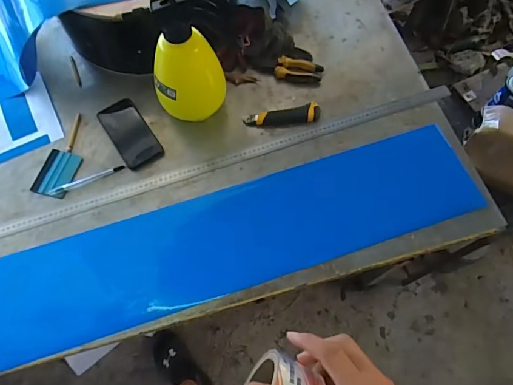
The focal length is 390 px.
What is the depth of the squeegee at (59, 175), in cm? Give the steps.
Opposite edges: (68, 152), (44, 195)
Actual size across the line of sight ≈ 10.0 cm
Apparent size = sqrt((68 - 44)^2 + (195 - 152)^2) = 49 px
Distance = focal length * actual size / apparent size = 390 * 10.0 / 49 = 79.6 cm
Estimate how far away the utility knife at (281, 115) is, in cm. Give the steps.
Opposite edges: (244, 123), (320, 109)
Actual size across the line of sight ≈ 16.6 cm
Apparent size = sqrt((320 - 244)^2 + (123 - 109)^2) = 77 px
Distance = focal length * actual size / apparent size = 390 * 16.6 / 77 = 84.1 cm
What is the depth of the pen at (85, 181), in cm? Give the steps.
Opposite edges: (48, 193), (125, 167)
Actual size across the line of sight ≈ 16.4 cm
Apparent size = sqrt((125 - 48)^2 + (193 - 167)^2) = 81 px
Distance = focal length * actual size / apparent size = 390 * 16.4 / 81 = 79.0 cm
